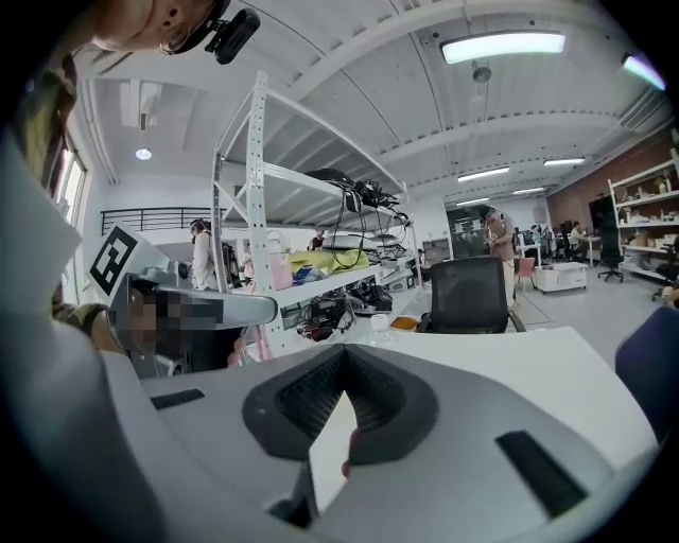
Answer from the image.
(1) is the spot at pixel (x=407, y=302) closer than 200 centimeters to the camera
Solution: Yes
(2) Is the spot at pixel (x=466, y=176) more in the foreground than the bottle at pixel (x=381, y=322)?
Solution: No
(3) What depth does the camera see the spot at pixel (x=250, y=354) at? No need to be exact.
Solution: About 75 centimeters
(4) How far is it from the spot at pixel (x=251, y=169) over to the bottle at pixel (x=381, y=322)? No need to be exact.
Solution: About 54 centimeters
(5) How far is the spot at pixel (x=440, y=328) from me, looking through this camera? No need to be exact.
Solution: About 91 centimeters
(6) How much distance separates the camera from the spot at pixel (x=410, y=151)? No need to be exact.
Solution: About 227 centimeters
